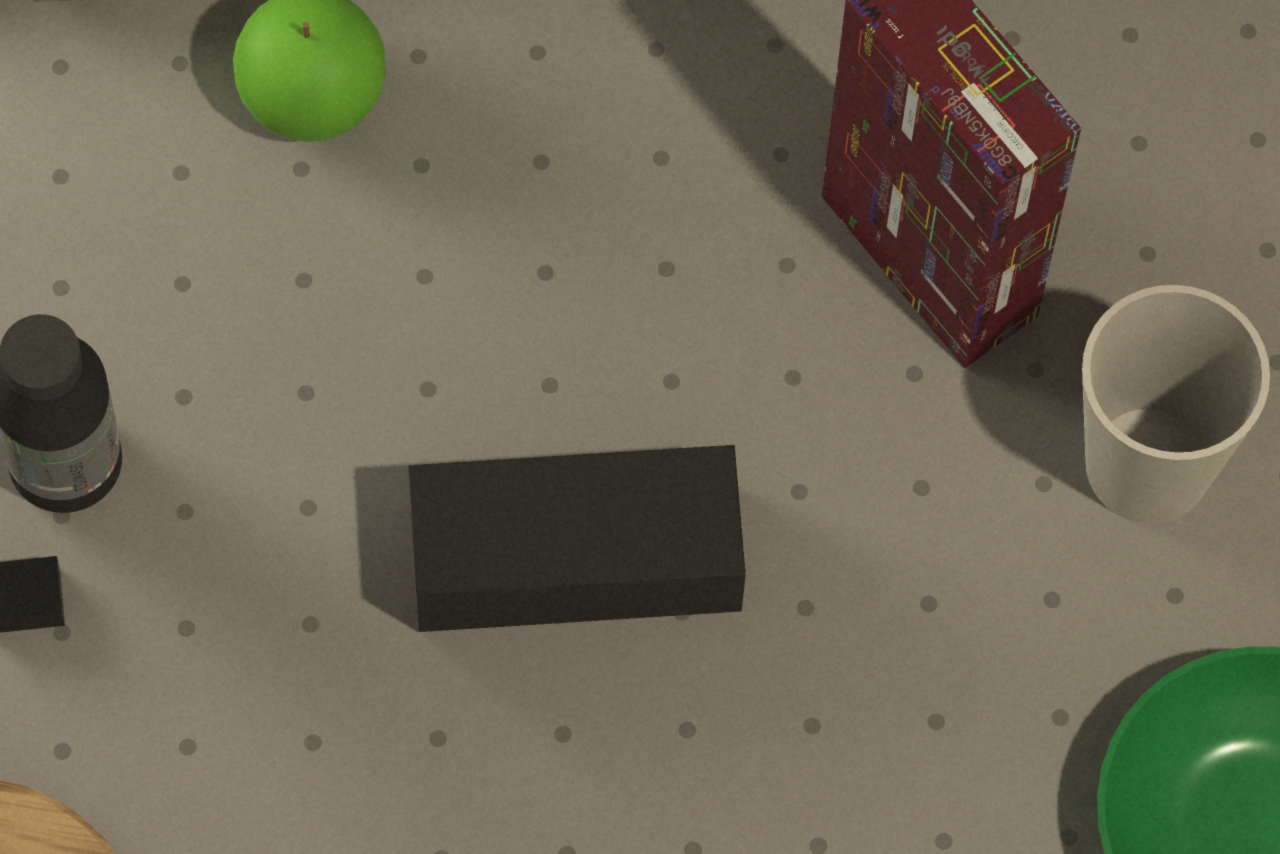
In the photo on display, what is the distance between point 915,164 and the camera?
2.059 m

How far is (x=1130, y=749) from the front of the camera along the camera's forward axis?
2.080 m

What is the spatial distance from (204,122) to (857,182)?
0.271 metres

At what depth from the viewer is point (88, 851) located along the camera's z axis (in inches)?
81.51

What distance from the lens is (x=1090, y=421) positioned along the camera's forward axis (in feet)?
6.788

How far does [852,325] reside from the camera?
7.112 feet

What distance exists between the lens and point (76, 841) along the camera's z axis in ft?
6.797

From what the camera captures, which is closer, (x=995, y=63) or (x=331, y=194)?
(x=995, y=63)

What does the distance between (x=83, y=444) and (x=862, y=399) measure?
314 mm

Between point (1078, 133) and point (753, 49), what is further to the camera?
point (753, 49)

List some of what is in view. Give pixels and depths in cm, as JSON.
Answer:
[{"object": "cup", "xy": [1168, 398], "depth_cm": 214.2}]

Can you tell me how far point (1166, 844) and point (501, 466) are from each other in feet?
0.970

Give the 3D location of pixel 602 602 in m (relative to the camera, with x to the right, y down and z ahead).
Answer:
(-0.015, 0.068, 2.101)

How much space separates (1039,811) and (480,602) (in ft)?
0.759

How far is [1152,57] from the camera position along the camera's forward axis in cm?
221.2

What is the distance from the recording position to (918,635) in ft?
6.961

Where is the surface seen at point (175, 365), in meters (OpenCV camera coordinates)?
(-0.185, -0.025, 2.157)
